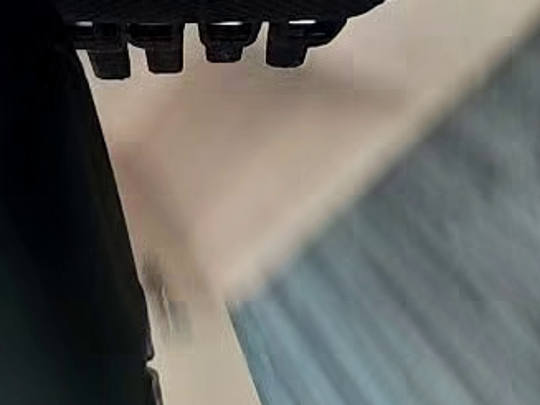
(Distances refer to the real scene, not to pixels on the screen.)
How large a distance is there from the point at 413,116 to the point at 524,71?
0.394 feet

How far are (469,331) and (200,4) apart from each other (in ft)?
1.973

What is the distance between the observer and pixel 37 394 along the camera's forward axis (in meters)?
0.059

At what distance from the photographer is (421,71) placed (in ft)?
1.905

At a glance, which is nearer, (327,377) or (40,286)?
(40,286)

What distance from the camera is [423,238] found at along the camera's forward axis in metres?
0.638

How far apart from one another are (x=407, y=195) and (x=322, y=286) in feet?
0.569

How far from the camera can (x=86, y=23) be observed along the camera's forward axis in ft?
0.296

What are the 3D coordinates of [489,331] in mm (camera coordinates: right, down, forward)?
(238, 140, 592)

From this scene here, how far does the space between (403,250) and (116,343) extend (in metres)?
0.614

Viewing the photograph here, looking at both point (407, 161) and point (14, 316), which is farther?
point (407, 161)

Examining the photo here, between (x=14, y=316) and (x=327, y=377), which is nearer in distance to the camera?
(x=14, y=316)

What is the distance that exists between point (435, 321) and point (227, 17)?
23.70 inches

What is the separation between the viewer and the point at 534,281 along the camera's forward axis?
0.567m

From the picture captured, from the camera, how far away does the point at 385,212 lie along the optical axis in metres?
0.666

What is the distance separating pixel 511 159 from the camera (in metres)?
0.584

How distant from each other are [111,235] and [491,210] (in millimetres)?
592

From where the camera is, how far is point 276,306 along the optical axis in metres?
0.762

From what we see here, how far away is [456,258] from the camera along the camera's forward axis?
2.017 feet

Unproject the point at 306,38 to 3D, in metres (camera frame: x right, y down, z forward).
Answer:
(0.010, -0.045, 0.137)

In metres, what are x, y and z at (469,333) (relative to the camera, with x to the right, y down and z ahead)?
(0.221, 0.145, 0.604)
